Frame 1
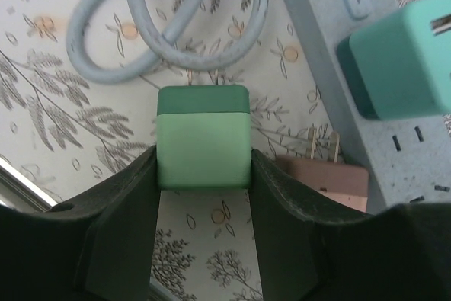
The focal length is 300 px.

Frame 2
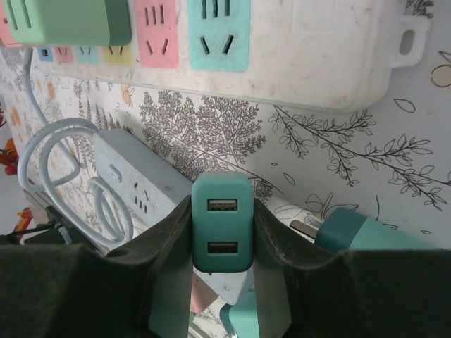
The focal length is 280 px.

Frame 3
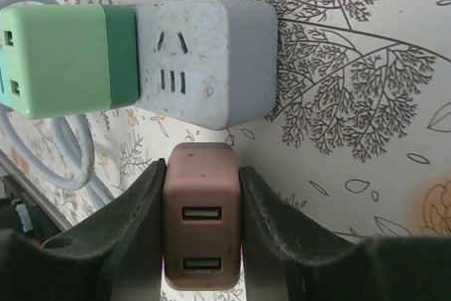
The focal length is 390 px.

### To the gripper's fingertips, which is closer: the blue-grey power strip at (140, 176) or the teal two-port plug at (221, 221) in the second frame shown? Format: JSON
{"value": "teal two-port plug"}

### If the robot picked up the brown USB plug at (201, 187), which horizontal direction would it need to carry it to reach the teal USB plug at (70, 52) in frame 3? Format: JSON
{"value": "left"}

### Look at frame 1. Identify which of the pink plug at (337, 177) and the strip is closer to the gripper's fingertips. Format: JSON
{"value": "pink plug"}

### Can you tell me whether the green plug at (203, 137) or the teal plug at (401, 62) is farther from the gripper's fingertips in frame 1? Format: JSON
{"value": "teal plug"}

